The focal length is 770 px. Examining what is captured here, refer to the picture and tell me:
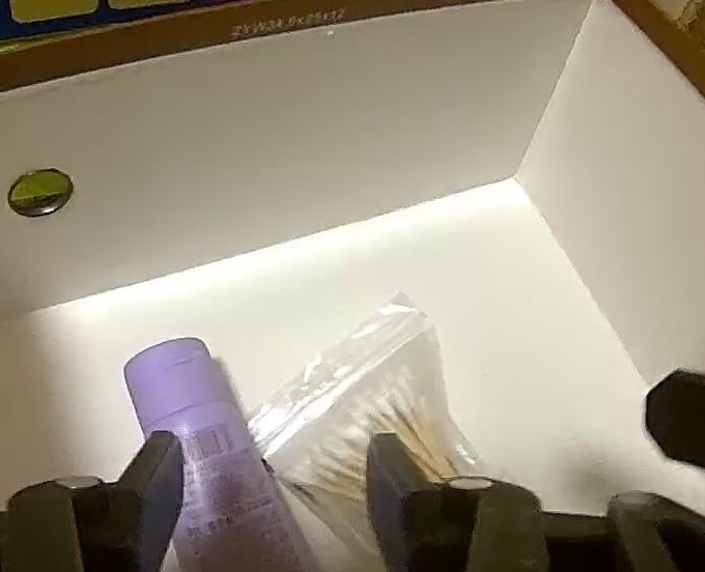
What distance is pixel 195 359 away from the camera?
23.6 centimetres

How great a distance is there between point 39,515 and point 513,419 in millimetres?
214

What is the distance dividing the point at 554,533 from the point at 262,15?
15.7cm

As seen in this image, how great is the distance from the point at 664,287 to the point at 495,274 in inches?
2.76

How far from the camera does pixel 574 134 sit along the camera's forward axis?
11.51 inches

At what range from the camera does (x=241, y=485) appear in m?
0.224

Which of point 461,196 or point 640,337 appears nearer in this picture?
point 640,337

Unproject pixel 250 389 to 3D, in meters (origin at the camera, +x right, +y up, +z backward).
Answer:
(-0.035, -0.036, -0.263)

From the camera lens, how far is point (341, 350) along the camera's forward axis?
10.85 inches

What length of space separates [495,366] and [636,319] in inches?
2.38

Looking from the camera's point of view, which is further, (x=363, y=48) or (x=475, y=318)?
(x=475, y=318)

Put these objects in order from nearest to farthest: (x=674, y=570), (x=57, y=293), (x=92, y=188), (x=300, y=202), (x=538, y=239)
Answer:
(x=674, y=570)
(x=92, y=188)
(x=57, y=293)
(x=300, y=202)
(x=538, y=239)

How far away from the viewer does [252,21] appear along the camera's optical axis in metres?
0.200

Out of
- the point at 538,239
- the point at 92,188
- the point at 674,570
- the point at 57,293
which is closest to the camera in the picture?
the point at 674,570

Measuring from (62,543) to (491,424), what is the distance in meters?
0.211

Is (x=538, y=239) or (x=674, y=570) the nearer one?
(x=674, y=570)

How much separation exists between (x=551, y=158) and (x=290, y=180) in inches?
4.52

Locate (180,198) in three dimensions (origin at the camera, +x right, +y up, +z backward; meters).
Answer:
(-0.056, 0.029, -0.247)

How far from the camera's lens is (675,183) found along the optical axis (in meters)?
0.251

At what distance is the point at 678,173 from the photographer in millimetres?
249

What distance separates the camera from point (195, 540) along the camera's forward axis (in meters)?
0.216

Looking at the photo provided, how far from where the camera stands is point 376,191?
0.295 metres

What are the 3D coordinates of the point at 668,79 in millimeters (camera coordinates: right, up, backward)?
(108, 68, -239)
